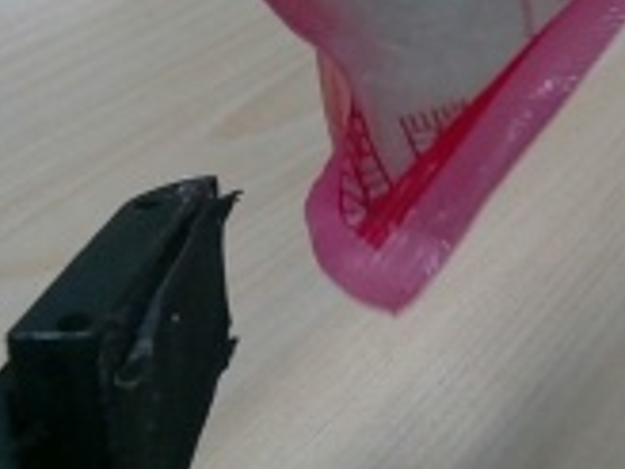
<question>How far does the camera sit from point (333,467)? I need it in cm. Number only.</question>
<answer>16.3</answer>
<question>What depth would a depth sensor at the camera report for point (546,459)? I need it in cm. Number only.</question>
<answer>16.1</answer>
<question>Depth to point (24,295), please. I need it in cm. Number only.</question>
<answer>19.5</answer>
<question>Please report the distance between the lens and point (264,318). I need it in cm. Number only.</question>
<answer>18.8</answer>
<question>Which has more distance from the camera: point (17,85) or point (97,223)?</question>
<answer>point (17,85)</answer>
